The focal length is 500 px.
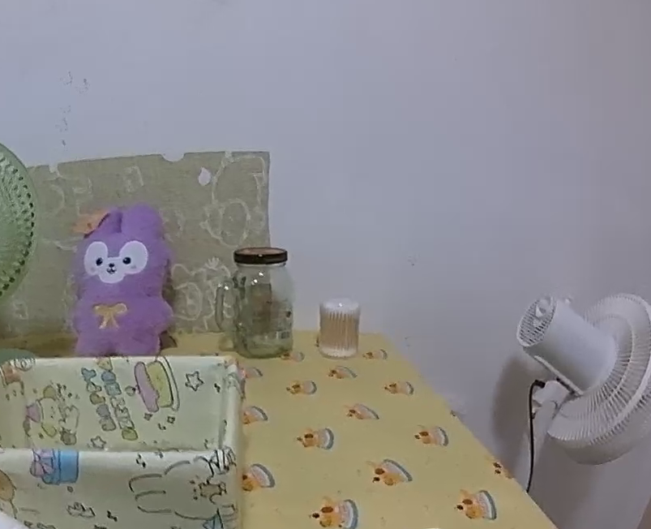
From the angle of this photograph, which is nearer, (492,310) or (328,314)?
(328,314)

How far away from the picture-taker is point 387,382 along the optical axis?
0.593m

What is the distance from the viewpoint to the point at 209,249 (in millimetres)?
734

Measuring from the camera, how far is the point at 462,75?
791mm

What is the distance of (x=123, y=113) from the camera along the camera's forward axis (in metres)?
0.673

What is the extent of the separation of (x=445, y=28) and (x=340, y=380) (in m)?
0.608

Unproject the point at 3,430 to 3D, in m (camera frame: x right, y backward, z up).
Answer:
(-0.243, -0.307, -0.119)

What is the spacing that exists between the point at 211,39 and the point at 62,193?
322mm

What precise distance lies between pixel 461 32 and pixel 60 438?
32.96 inches

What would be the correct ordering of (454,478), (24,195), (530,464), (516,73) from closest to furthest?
1. (454,478)
2. (24,195)
3. (530,464)
4. (516,73)

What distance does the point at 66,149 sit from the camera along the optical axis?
25.95 inches

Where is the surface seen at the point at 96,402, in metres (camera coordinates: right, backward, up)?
(-0.181, -0.355, -0.107)

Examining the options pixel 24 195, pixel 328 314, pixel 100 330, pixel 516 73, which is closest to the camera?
pixel 24 195

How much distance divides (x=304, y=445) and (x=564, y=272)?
69.1 cm

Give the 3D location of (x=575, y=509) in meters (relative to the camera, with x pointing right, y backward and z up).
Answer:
(0.666, -1.037, -0.541)

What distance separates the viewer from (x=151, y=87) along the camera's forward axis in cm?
67.8

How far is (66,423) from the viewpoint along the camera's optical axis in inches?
13.84

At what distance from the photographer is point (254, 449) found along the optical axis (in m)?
0.418

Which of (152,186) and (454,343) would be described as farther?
(454,343)

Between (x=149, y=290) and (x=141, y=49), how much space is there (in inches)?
14.46

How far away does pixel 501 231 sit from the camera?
2.780ft

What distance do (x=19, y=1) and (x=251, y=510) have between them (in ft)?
2.552
